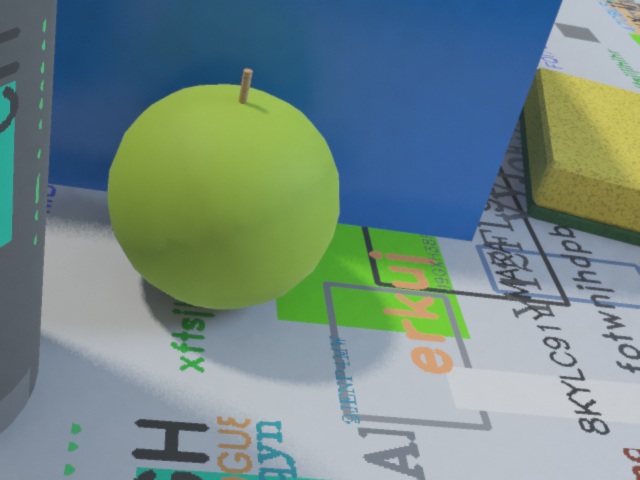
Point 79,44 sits 30 cm from the camera.
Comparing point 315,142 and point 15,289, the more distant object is point 315,142.
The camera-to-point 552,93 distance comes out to 43 cm.
